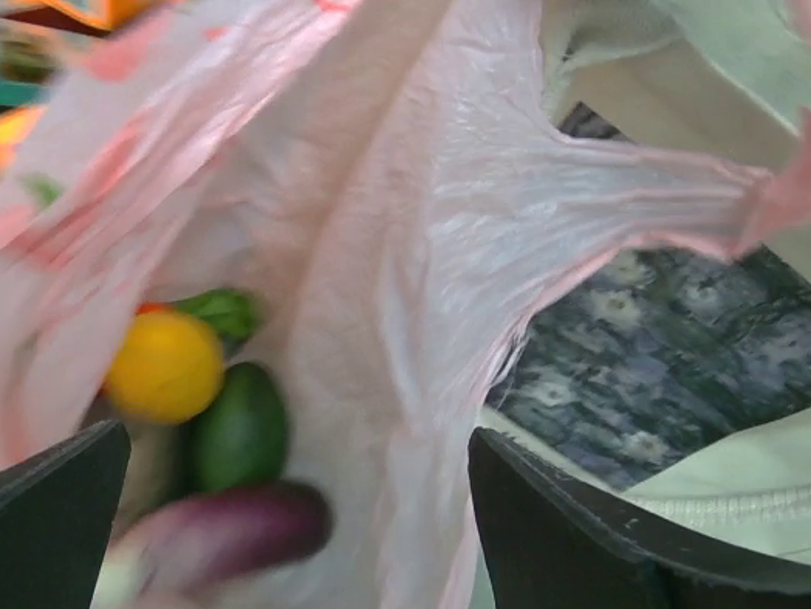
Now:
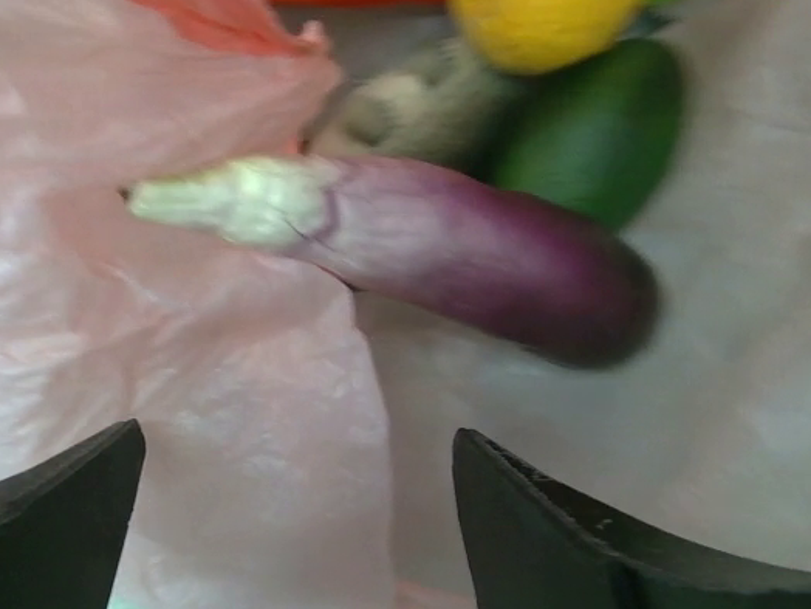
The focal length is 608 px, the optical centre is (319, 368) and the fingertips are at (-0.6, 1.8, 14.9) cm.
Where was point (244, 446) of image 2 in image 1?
out of view
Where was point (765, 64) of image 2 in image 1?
[302, 374]
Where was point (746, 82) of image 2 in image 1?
[301, 383]
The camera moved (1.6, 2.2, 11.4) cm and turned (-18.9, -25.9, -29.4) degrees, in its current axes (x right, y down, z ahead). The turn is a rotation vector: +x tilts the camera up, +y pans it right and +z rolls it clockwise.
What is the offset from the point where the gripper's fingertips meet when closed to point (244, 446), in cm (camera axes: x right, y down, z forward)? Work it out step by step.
Same point in image 1: out of view, so can't triangulate
Depth by eye ≈ 15.1 cm
Right of the camera = (x - centre x) · depth / focal length = (244 - 319) · 15.1 / 608 = -1.9 cm
Down from the camera = (y - centre y) · depth / focal length = (446 - 368) · 15.1 / 608 = 1.9 cm
Offset = (right, down, depth) - fingertips = (-1.9, 1.9, 15.1) - (-0.6, 1.8, 14.9) = (-1.3, 0.1, 0.2) cm
Would the fingertips close on that exact spot? yes
